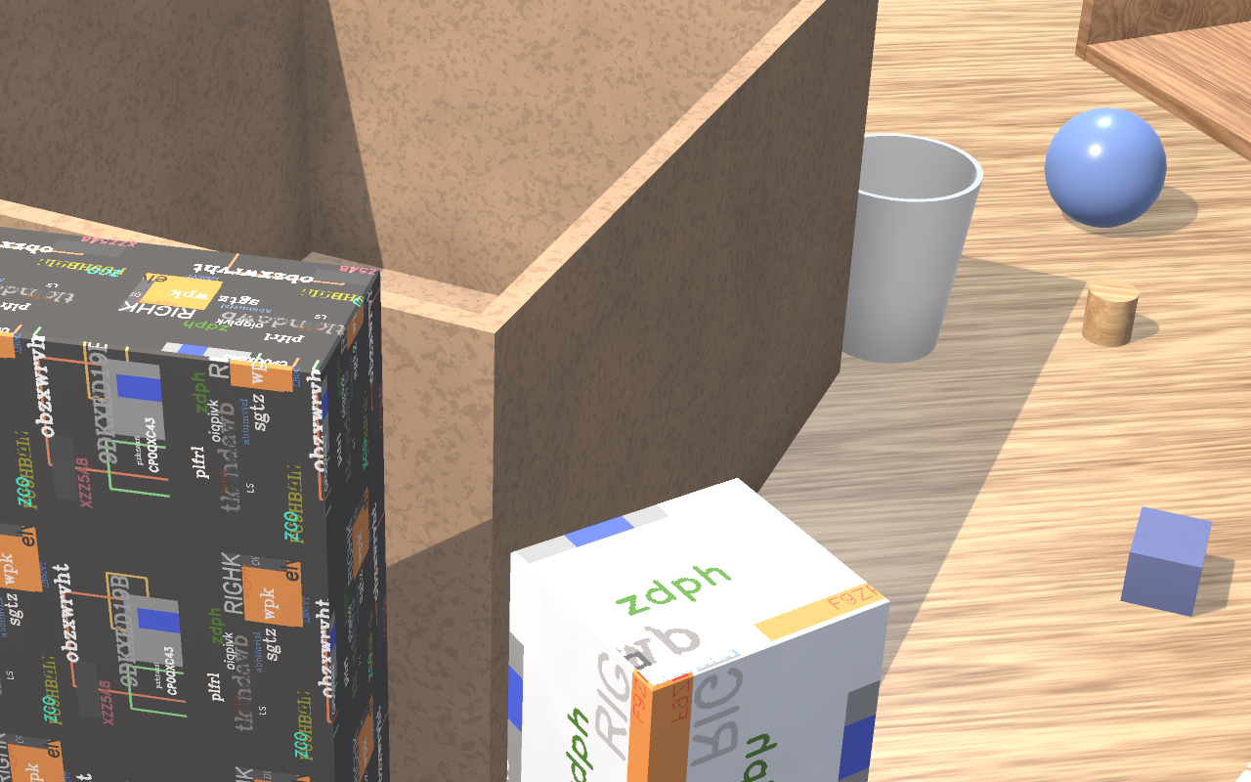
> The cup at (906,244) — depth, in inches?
approximately 40.9 in
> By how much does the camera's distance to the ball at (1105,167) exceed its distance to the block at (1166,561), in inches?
approximately 11.2 in
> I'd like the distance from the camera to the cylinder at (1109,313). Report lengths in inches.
approximately 43.2 in
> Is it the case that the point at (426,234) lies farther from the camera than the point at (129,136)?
yes
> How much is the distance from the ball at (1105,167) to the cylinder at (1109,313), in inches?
approximately 4.8 in
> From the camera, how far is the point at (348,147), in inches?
approximately 43.9 in
